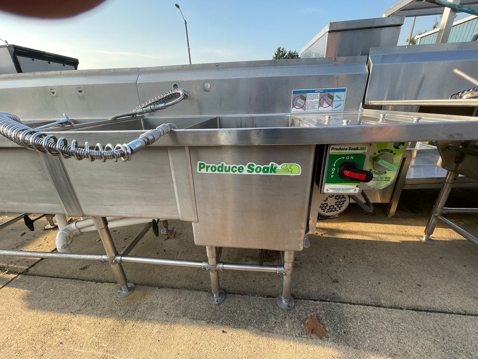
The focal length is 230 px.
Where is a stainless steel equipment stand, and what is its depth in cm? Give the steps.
Location: (112, 256)
Edges: (98, 217), (127, 295)
Span in the image = √((127 - 98)² + (295 - 217)²) = 83 px
Real span ≈ 42.1 cm
Depth = focal length × real span / span in the image = 230 × 42.1 / 83 = 116.7 cm
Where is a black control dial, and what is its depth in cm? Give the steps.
Location: (353, 172)
Edges: (338, 168), (372, 178)
Span in the image = √((372 - 338)² + (178 - 168)²) = 35 px
Real span ≈ 11.9 cm
Depth = focal length × real span / span in the image = 230 × 11.9 / 35 = 78.2 cm
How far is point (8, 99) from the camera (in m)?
1.569
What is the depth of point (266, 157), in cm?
77.2
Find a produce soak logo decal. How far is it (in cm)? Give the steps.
Location: (250, 168)
Edges: (197, 167), (300, 169)
Span in the image = √((300 - 197)² + (169 - 167)²) = 103 px
Real span ≈ 36.1 cm
Depth = focal length × real span / span in the image = 230 × 36.1 / 103 = 80.6 cm
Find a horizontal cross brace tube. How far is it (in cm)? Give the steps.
Location: (250, 267)
Edges: (218, 264), (281, 267)
Span in the image = √((281 - 218)² + (267 - 264)²) = 63 px
Real span ≈ 29.3 cm
Depth = focal length × real span / span in the image = 230 × 29.3 / 63 = 107.0 cm
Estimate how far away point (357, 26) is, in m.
1.309
